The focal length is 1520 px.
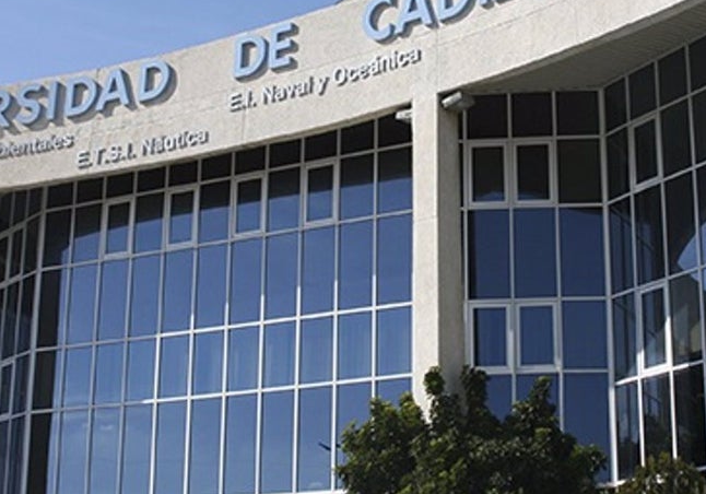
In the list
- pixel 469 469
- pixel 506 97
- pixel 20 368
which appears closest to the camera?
pixel 469 469

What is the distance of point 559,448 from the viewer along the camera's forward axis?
2319 centimetres

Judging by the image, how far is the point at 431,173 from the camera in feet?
84.7

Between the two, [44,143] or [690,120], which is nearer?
[690,120]

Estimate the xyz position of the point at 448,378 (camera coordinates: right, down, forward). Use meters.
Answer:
(1.55, 2.14, 24.77)

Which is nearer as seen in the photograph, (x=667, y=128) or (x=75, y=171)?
(x=667, y=128)

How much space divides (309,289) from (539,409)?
20.6 ft

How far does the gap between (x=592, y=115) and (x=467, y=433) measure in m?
6.59

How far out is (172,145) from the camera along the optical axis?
29467 mm

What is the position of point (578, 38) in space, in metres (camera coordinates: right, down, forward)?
(3.60, -3.32, 24.23)

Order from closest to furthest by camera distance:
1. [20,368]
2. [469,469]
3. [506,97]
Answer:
[469,469] → [506,97] → [20,368]

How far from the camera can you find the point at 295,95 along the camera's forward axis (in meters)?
28.1

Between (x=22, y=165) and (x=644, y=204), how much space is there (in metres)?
13.1

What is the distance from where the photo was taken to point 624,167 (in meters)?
26.3

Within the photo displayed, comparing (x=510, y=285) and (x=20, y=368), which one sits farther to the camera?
(x=20, y=368)

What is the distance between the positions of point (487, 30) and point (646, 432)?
715 cm

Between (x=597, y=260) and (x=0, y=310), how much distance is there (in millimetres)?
14074

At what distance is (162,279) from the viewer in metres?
30.3

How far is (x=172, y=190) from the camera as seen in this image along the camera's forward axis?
30638mm

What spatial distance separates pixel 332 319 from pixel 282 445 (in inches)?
97.5

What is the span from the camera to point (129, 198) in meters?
31.3

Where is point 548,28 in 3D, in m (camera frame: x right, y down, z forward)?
(3.18, -3.55, 24.74)

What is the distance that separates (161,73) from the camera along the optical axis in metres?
30.0
